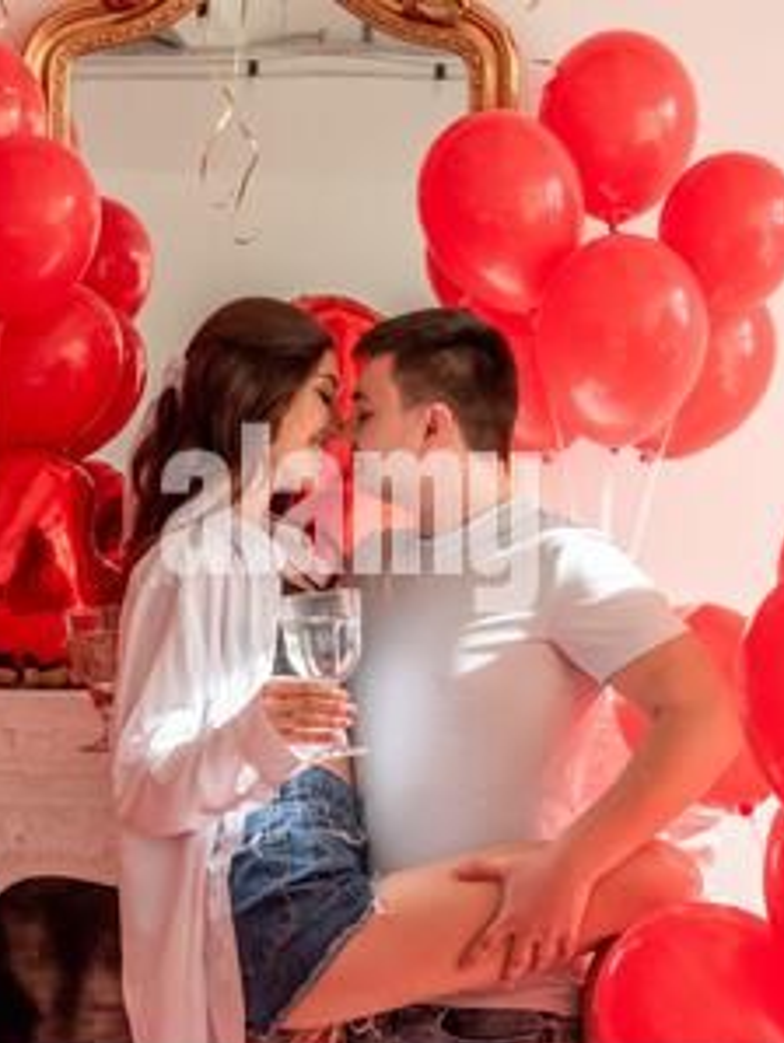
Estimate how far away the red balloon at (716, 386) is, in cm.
250.6
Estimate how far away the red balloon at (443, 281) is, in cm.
264.3
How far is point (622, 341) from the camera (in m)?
2.279
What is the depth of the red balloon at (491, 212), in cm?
233.2
